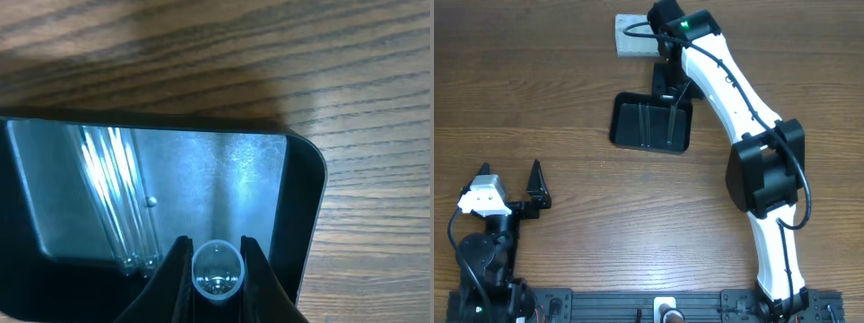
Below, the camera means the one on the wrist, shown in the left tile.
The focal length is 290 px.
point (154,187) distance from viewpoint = 18 cm
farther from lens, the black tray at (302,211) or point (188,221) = point (188,221)
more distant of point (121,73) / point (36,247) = point (36,247)
